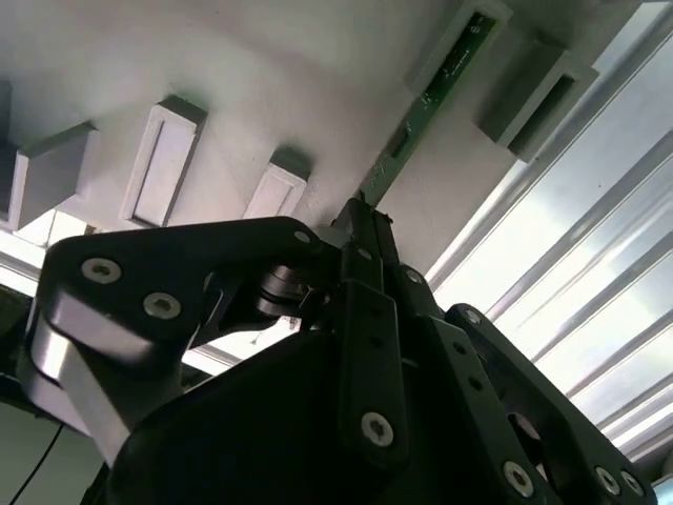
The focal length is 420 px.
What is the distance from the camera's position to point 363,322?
90 mm

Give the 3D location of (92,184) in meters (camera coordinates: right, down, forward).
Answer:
(-0.107, -0.029, 0.183)

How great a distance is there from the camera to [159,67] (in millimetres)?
157

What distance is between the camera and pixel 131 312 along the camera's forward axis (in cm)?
7.0

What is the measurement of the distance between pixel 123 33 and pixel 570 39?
0.162 metres

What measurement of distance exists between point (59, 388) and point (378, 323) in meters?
0.064

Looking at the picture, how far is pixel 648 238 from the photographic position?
7.72 inches

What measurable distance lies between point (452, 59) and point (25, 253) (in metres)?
0.222

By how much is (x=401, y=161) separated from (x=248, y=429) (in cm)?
12.2

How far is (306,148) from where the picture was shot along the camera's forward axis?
0.564ft

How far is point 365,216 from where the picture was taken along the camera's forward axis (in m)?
0.160

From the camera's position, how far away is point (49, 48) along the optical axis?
15.5 cm

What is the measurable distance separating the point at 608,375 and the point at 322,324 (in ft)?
0.729

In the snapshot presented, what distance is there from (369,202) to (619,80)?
109mm

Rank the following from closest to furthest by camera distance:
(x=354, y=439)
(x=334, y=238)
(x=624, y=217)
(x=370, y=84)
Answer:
1. (x=354, y=439)
2. (x=334, y=238)
3. (x=370, y=84)
4. (x=624, y=217)

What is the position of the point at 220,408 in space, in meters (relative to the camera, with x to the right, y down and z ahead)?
(-0.018, 0.025, 0.065)

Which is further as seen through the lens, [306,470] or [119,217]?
[119,217]

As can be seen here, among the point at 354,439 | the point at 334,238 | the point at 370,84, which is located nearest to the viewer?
the point at 354,439

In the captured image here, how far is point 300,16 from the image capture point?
14.7 cm

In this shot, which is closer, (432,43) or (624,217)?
(432,43)

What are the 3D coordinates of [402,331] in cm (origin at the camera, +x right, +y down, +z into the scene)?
(1.8, 2.2, 11.1)

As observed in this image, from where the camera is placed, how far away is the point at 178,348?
72 millimetres

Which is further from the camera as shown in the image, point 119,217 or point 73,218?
point 73,218
